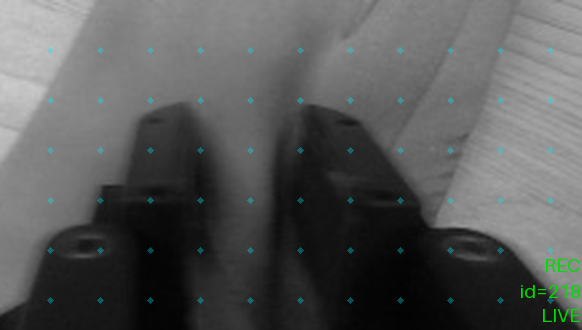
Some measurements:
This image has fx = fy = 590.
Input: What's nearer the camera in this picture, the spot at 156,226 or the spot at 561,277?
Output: The spot at 156,226 is closest.
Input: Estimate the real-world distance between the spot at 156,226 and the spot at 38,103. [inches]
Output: ~2.2 inches
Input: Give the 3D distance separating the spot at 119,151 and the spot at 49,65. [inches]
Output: Estimated: 1.4 inches.
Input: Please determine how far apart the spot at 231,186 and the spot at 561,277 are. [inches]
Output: Roughly 2.6 inches.
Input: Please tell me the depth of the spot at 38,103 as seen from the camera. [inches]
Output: The spot at 38,103 sits about 4.4 inches away.
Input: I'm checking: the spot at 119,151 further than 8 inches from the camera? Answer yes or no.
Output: No.
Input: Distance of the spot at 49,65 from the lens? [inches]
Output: Its depth is about 4.6 inches.
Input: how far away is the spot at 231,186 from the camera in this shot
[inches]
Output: Roughly 3.8 inches.
